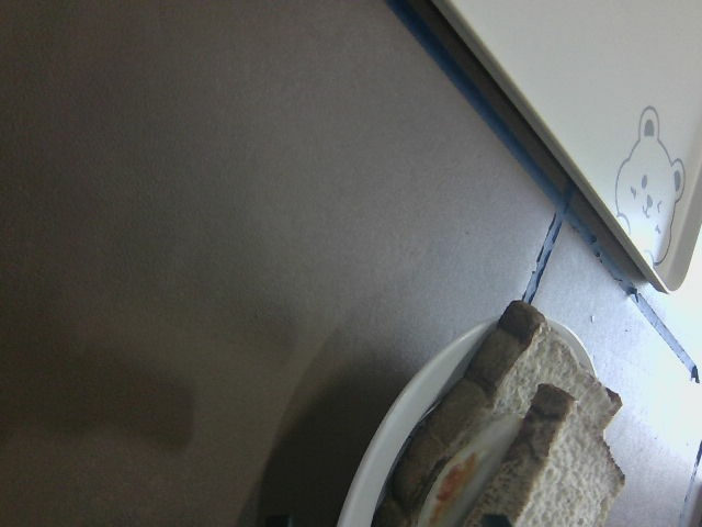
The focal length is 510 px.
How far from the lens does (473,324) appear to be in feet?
0.855

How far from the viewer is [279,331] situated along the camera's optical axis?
189mm

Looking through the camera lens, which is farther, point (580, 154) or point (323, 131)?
point (580, 154)

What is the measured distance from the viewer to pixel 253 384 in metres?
0.185

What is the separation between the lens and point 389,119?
0.696 feet

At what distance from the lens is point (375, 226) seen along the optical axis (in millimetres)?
213

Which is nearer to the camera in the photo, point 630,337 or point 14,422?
point 14,422

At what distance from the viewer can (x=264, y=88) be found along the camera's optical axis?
17.6 cm

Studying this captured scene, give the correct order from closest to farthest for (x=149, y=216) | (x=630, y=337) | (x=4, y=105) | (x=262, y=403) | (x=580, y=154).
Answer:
(x=4, y=105) → (x=149, y=216) → (x=262, y=403) → (x=580, y=154) → (x=630, y=337)

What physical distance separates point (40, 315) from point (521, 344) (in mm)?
169

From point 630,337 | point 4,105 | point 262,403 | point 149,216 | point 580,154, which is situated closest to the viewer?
point 4,105

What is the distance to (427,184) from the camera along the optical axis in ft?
0.754

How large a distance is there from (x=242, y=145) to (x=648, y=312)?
0.358 m

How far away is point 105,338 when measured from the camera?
0.152 meters

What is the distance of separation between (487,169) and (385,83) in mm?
76

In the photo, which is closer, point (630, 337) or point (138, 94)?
point (138, 94)

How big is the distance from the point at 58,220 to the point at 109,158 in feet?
0.073

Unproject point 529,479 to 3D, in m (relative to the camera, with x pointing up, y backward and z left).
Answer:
(-0.078, -0.186, -0.065)

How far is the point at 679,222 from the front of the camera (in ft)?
1.363

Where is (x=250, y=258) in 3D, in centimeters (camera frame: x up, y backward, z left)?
(0.3, -17.9, 3.5)

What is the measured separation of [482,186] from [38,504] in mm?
218

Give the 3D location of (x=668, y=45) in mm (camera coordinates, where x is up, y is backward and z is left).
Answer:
(161, -369, -231)

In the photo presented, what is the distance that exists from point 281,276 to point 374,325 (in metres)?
0.052
